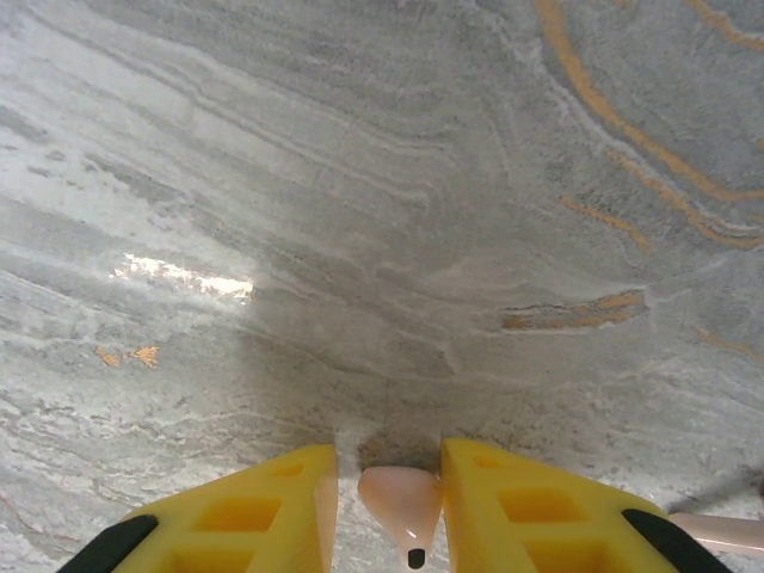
1. If a robot told to pick up whichever of the small pink earbud @ (401, 496) or the pale pink strip is on the right grabbed the wrong one, which did it grab?
Options: the small pink earbud | the pale pink strip
the small pink earbud
2. If the pale pink strip were pushed directly away from the small pink earbud @ (401, 496), would it move to the right or left in the image?
Options: left | right
right
